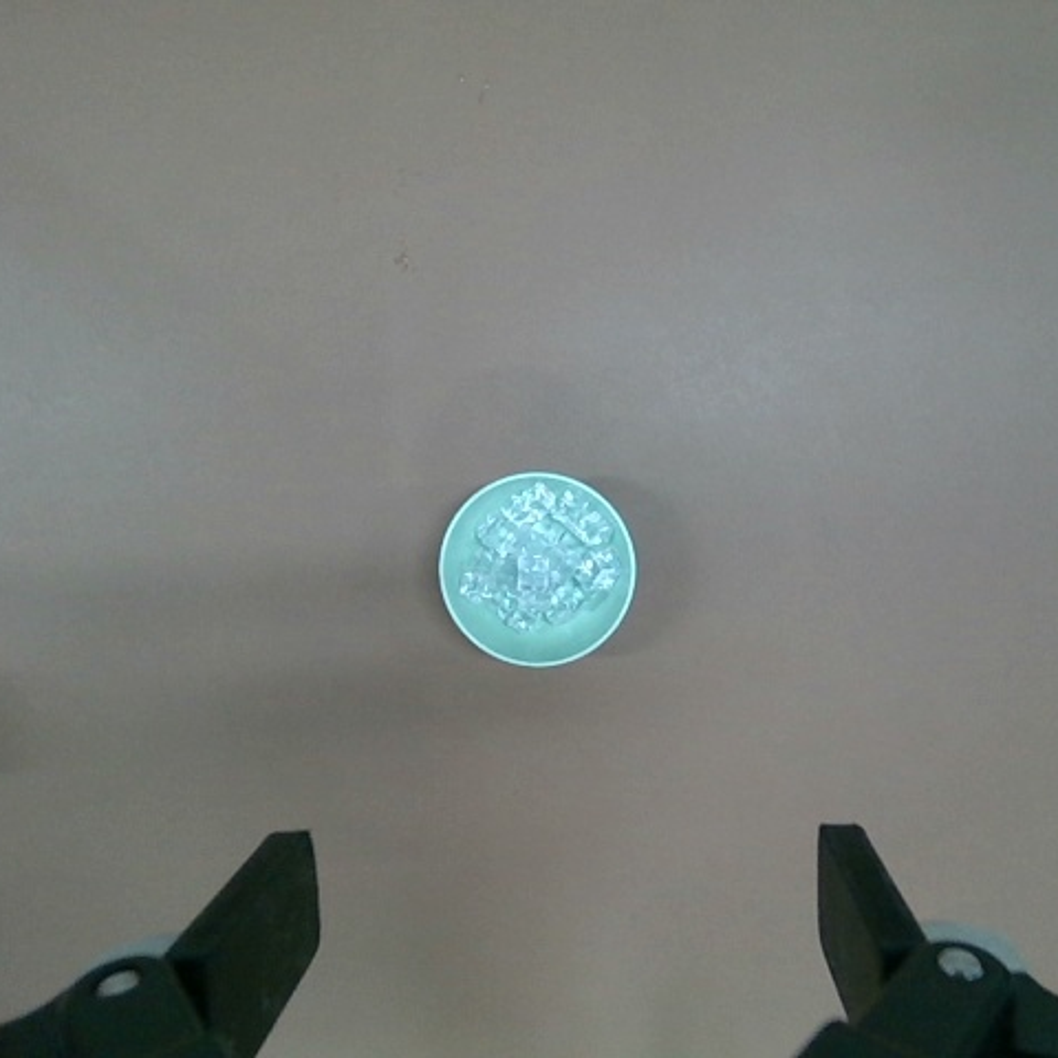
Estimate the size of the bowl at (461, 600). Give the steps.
Real span ≈ 13.6 cm
Opposite edges: (439, 569), (635, 569)
Apparent span = 635 - 439 = 196 px
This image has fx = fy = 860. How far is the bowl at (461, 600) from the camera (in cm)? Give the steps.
Depth = focal length · real span / apparent span = 860 · 13.6 / 196 = 59.7 cm
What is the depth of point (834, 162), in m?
0.61
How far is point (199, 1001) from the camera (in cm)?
11.2
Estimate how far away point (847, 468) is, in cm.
63.5
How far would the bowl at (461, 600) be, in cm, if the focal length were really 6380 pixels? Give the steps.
Depth = focal length · real span / apparent span = 6380 · 13.6 / 196 = 442.7 cm
